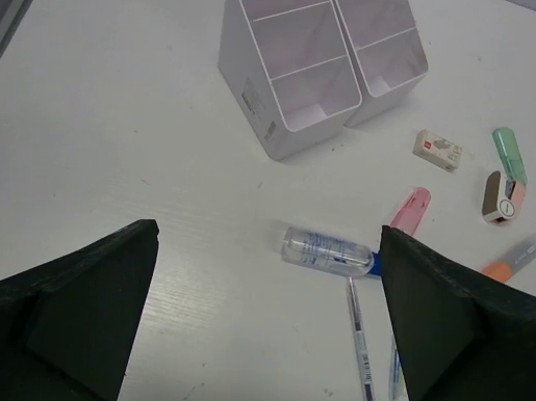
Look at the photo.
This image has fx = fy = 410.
- the white eraser grip opening (meters): 0.034
- viewer distance to the green highlighter (meters): 0.534
- d(the green highlighter @ x=505, y=137, the white eraser @ x=433, y=148) (meters): 0.121
